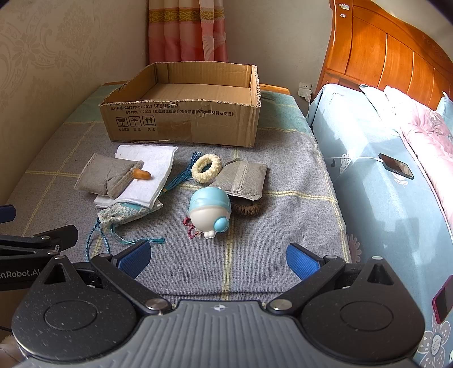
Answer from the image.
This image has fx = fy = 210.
### Reading the scene left to right like a line of text, which comes first, the grey pouch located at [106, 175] or the blue-and-white toy?
The grey pouch

### If I tell a helper to swap the blue-and-white toy with the grey pouch, in which direction would they carry the grey pouch across the image, right or left?
Right

